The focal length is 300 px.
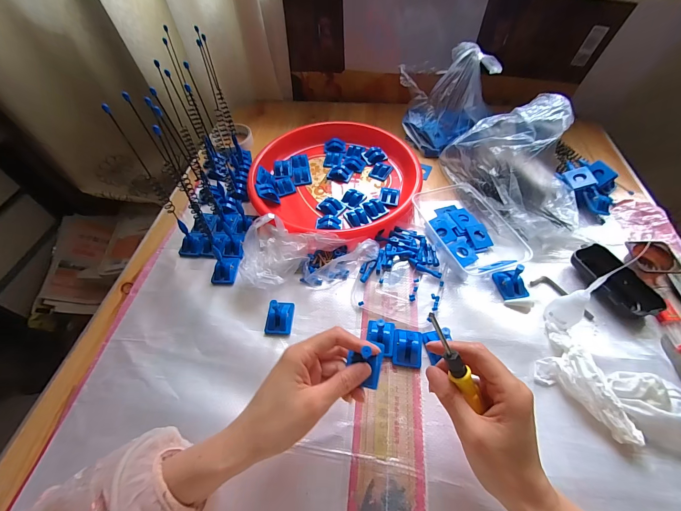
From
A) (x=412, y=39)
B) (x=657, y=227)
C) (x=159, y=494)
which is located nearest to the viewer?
(x=159, y=494)

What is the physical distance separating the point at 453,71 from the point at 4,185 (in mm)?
1228

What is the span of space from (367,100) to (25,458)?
83.7cm

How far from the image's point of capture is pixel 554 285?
422mm

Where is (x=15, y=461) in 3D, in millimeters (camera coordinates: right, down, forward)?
(-341, 217, 318)

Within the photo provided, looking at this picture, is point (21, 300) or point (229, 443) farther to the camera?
point (21, 300)

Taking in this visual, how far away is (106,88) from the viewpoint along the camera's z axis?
814 millimetres

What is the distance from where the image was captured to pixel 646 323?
1.282 ft

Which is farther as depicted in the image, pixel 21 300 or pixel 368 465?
pixel 21 300

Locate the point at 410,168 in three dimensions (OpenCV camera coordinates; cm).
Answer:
(12.7, -15.7, 54.6)

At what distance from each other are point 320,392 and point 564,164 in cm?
57.2

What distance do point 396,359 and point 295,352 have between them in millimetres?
154

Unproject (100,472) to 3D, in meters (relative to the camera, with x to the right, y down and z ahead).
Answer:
(-0.181, 0.163, 0.228)

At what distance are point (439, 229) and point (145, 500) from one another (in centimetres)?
45.3

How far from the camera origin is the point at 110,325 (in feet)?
1.340

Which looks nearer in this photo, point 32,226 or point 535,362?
point 535,362

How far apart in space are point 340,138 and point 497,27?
391 millimetres

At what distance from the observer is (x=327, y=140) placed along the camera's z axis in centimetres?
62.5

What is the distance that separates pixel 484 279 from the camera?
0.439m

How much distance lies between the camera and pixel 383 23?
0.638 metres

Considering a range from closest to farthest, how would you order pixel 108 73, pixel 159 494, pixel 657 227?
1. pixel 159 494
2. pixel 657 227
3. pixel 108 73

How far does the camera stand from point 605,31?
561 millimetres

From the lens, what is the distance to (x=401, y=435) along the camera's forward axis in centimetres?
32.4
